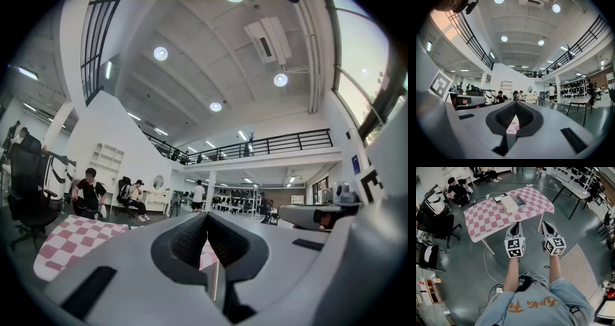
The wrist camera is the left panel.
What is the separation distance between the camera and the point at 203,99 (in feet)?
15.792

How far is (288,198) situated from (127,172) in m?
9.383

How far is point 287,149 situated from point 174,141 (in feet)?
25.862

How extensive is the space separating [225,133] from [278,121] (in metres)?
3.341

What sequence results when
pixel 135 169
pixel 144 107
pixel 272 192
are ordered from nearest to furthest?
pixel 135 169, pixel 144 107, pixel 272 192

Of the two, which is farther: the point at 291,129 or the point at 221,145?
the point at 221,145

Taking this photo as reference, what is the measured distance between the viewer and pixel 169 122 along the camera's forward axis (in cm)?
669.2

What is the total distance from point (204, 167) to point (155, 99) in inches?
200.44

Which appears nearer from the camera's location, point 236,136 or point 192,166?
point 192,166

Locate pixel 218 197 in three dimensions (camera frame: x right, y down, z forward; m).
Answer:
(0.603, 1.504, 4.268)

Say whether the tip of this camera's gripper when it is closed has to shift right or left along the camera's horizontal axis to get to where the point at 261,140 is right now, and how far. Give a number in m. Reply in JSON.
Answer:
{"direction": "right", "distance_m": 2.354}

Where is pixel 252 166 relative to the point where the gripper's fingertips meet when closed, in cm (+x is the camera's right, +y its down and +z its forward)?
(180.1, 0.8, 340.1)

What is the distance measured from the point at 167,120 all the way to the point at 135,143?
174.09 inches

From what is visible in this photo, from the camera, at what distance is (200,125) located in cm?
649.4

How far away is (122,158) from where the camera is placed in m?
2.465

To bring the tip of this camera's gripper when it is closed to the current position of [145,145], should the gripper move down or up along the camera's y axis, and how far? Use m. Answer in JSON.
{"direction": "up", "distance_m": 0.759}

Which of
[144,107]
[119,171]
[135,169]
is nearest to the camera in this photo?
[119,171]

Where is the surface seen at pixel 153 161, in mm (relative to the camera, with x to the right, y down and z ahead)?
(-1927, -107, 3347)

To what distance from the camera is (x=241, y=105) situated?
15.814 feet

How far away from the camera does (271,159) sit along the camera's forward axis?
3.126 m

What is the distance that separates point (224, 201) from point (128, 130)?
15.608 feet

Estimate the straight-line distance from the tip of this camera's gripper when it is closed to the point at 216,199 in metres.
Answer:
4.434

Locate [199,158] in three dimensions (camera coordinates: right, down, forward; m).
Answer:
(-0.419, -0.388, 6.159)

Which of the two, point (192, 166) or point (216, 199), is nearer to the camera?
point (216, 199)

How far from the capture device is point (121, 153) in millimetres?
2462

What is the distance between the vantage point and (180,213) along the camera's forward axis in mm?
4098

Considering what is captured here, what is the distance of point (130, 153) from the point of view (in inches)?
106.21
